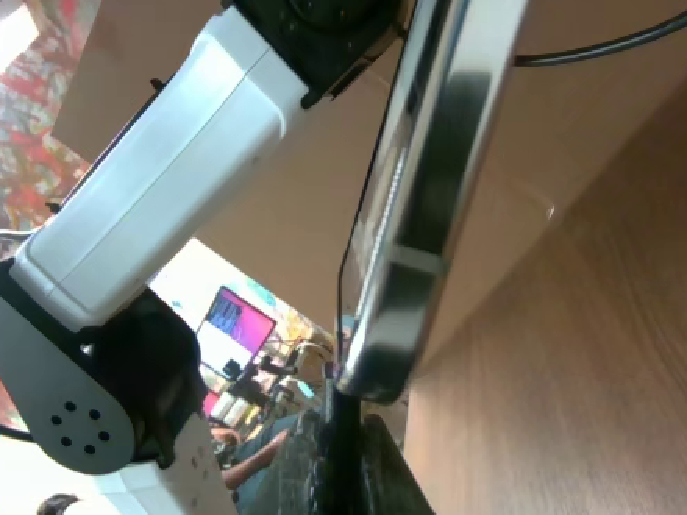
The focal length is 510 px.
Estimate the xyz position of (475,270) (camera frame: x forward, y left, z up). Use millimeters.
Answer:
(794, -207, -21)

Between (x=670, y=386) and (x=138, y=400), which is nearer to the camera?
(x=138, y=400)

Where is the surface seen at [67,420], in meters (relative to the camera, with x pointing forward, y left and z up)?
(0.268, 0.145, -0.086)

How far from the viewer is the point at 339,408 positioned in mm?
76

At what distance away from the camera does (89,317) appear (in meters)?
0.26

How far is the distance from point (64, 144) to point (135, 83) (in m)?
0.16

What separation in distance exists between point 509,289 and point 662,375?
36.9 centimetres

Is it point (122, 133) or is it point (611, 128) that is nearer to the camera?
point (122, 133)

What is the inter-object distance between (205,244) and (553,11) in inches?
23.81

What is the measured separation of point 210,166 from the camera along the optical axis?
0.745 feet

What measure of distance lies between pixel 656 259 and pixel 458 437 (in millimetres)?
311

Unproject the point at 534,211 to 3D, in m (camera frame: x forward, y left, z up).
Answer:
(0.739, -0.281, 0.068)

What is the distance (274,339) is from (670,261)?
188.5cm

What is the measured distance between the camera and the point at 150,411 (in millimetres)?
281

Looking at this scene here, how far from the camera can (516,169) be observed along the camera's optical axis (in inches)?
28.49

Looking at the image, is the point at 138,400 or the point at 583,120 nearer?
the point at 138,400

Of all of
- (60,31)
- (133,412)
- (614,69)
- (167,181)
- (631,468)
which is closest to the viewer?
(167,181)

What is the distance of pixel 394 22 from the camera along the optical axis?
20.5 cm

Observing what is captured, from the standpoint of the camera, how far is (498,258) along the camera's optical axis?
778 mm

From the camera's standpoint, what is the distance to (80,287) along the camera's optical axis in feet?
0.84

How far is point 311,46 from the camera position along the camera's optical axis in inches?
8.04

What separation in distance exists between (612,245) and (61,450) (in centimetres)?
55.7

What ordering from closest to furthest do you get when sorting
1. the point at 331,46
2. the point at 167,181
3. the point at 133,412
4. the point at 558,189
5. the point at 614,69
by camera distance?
the point at 331,46, the point at 167,181, the point at 133,412, the point at 614,69, the point at 558,189
